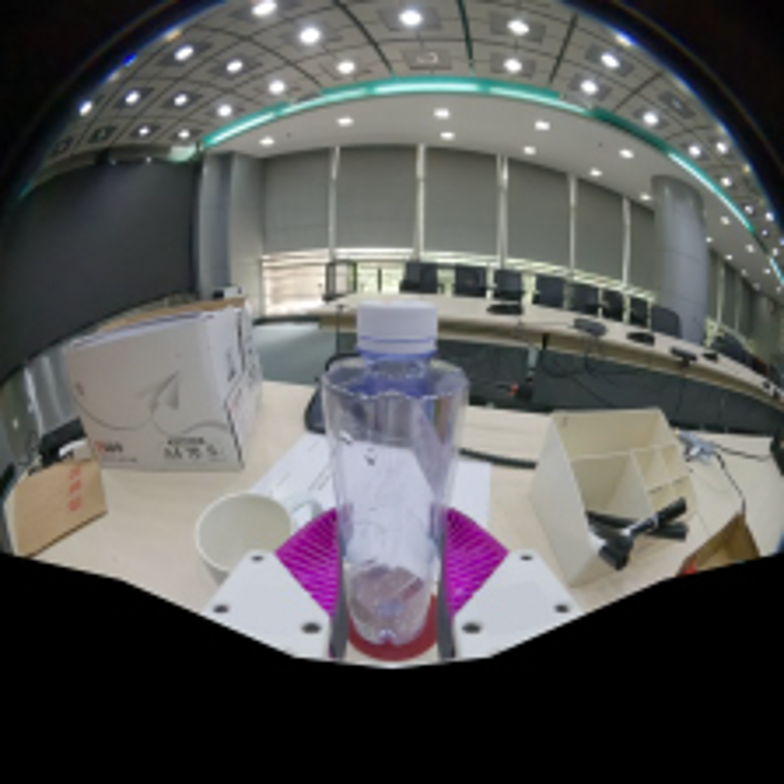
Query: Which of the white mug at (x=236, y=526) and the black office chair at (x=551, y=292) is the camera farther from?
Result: The black office chair
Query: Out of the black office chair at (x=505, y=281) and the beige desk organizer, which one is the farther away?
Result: The black office chair
